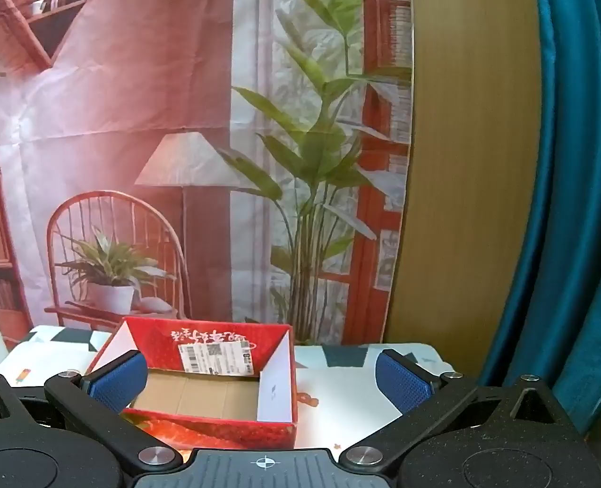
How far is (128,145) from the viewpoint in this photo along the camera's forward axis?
731 millimetres

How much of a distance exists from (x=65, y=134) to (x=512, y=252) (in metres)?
1.194

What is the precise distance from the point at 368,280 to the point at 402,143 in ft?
1.114

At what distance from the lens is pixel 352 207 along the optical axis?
0.805 m

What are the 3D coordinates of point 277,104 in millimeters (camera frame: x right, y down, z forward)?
(-45, -304, 722)

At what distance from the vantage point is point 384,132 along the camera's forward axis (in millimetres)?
748

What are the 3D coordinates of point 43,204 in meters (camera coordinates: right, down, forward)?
(-0.681, -0.121, 0.760)

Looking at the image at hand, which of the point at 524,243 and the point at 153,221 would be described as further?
the point at 153,221

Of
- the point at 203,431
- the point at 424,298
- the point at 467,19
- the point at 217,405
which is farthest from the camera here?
the point at 424,298

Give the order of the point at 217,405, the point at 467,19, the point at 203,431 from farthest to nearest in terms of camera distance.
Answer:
1. the point at 467,19
2. the point at 217,405
3. the point at 203,431

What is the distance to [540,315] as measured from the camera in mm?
467

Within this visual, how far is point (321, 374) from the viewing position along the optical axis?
2.239 ft

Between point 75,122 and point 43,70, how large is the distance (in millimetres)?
193

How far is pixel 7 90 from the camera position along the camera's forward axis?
64.0 centimetres

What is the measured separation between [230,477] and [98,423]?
0.033m

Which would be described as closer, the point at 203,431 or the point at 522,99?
the point at 203,431

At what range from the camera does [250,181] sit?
0.778 meters

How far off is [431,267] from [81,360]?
33.16 inches

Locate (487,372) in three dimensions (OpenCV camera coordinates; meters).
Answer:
(0.449, 0.289, 0.708)

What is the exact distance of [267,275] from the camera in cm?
85.7

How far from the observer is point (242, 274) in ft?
2.806

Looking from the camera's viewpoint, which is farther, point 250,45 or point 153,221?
point 153,221

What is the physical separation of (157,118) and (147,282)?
418 millimetres
